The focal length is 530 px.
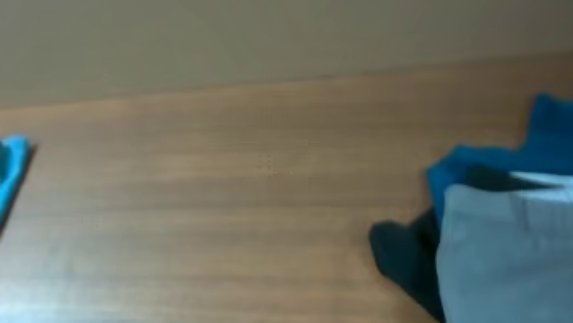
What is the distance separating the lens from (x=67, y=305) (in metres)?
0.603

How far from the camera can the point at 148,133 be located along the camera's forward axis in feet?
2.537

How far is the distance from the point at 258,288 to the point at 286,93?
0.311m

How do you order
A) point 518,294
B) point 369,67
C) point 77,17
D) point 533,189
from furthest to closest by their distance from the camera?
1. point 369,67
2. point 77,17
3. point 533,189
4. point 518,294

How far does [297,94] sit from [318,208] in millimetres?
202

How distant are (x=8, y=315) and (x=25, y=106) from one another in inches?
15.68

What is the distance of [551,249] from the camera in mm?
547

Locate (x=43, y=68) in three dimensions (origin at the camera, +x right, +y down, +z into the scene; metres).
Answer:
(-0.386, -0.147, 0.786)

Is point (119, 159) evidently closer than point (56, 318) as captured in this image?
No

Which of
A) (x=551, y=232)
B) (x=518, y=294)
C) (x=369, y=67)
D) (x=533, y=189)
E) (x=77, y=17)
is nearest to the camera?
(x=518, y=294)

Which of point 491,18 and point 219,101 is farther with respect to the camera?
point 219,101

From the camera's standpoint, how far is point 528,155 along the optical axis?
0.647m

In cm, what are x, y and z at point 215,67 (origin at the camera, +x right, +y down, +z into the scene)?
(-10.9, -14.1, 78.1)

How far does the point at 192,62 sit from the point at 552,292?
0.528 meters

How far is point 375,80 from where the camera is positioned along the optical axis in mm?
779

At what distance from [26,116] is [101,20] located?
25.3 centimetres

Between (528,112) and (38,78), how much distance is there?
707 mm

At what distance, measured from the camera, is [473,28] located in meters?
0.727

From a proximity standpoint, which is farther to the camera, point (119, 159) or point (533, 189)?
point (119, 159)

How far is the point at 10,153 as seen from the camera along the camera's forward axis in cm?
75.1

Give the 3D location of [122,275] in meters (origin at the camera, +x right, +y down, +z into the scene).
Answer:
(-0.201, 0.139, 0.623)

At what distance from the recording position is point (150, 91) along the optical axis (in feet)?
2.703

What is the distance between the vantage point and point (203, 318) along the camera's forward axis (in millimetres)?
576
